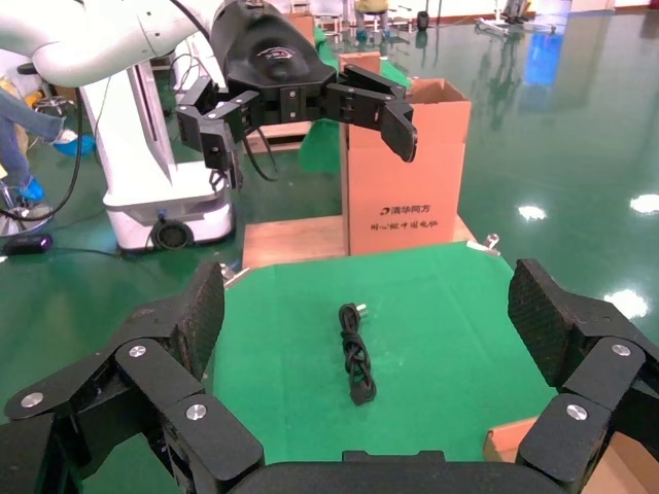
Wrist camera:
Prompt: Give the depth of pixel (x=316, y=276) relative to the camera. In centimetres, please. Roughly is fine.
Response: 93

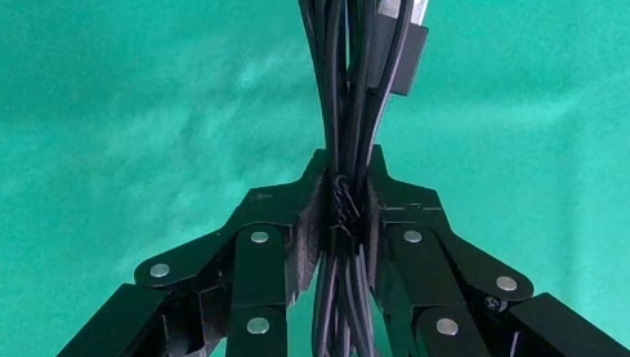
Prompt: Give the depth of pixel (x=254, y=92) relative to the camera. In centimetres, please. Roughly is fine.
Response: 25

